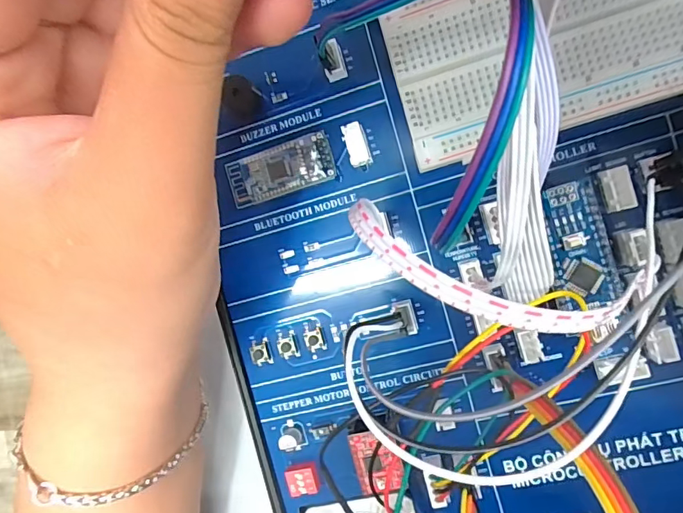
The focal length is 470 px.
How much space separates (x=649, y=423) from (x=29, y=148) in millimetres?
184

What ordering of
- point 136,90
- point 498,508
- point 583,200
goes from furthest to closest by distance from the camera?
1. point 498,508
2. point 583,200
3. point 136,90

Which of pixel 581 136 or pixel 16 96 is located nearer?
pixel 16 96

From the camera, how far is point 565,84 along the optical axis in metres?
0.14

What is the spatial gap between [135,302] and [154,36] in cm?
5.1

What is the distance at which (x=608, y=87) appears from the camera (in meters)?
0.14

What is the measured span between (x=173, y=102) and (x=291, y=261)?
89 millimetres

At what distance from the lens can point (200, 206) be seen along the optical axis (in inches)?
3.82

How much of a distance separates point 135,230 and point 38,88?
0.119ft

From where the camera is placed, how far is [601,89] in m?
0.14

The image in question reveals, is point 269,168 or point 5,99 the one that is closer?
point 5,99

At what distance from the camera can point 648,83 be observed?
0.14 meters

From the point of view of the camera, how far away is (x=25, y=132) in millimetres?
90

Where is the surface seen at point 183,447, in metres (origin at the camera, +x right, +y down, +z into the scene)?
(-0.052, 0.063, 0.157)

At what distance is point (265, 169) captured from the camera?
16.2 centimetres

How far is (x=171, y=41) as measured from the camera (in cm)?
8.2

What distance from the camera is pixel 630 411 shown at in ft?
0.50

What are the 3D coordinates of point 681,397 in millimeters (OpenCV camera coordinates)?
(107, 44, 149)

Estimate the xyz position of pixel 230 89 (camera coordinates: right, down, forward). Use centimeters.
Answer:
(-3.6, -5.5, 15.5)

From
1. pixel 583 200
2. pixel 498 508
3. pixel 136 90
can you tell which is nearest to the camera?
pixel 136 90

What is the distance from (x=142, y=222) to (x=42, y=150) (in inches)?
0.98

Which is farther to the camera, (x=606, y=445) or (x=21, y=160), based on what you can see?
(x=606, y=445)
